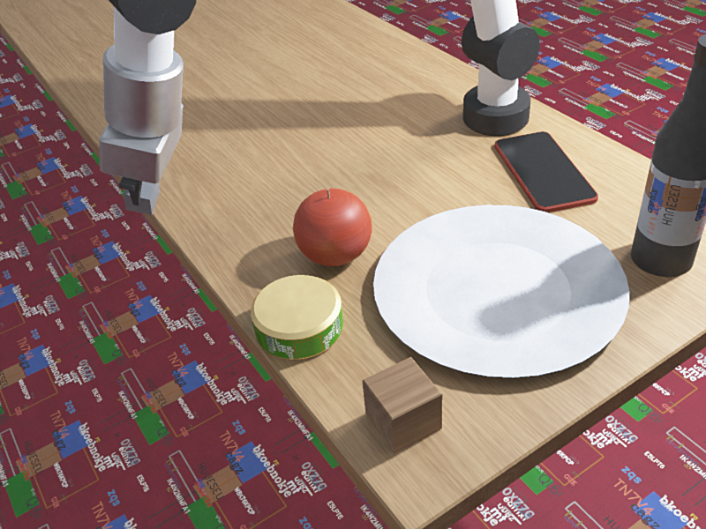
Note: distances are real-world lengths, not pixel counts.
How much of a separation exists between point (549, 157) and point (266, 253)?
1.168ft

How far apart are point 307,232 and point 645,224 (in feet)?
1.070

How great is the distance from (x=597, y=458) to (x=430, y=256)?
812mm

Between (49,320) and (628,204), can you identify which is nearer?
(628,204)

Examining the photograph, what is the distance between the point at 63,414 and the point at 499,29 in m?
1.202

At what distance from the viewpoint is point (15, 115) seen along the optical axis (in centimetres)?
256.9

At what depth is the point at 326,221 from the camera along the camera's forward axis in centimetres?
72.9

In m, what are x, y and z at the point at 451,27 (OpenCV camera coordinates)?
(0.374, -0.902, 2.829)

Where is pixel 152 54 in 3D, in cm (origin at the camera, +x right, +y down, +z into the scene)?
(-17.2, -18.0, 63.5)

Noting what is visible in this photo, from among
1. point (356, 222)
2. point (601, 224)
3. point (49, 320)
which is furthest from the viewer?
point (49, 320)

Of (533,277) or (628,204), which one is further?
(628,204)

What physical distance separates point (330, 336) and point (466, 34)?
1.445 ft

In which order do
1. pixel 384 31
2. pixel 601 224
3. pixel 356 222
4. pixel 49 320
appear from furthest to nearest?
pixel 49 320, pixel 384 31, pixel 601 224, pixel 356 222

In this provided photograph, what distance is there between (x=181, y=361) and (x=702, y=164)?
4.114ft

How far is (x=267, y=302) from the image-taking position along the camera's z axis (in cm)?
69.6

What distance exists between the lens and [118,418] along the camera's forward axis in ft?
5.067

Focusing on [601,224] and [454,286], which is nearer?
[454,286]

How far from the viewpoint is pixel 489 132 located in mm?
938

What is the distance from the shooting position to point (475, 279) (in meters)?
0.742

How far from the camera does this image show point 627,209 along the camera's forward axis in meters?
0.814

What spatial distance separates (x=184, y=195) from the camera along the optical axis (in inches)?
35.39

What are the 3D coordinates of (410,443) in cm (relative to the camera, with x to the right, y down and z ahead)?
(4.7, 14.5, 60.4)

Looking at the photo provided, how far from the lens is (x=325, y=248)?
73.5 centimetres
